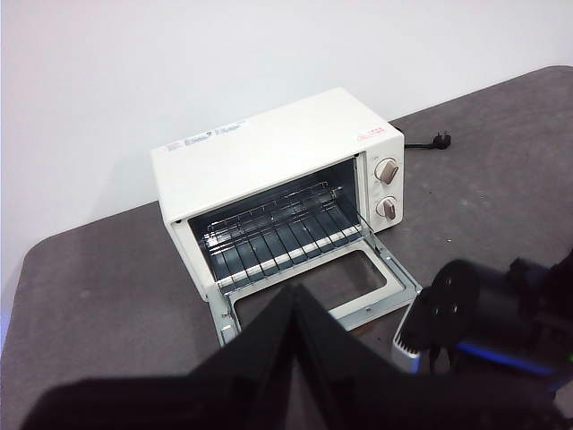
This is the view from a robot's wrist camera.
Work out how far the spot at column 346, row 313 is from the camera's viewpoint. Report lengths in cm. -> 57 cm.
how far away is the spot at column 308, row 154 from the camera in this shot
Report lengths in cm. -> 59 cm.
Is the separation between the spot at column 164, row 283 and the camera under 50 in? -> Yes.
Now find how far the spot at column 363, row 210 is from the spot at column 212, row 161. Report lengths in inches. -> 10 in.
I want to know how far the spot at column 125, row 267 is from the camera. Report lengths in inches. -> 31 in.
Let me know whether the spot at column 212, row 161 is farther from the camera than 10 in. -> Yes.
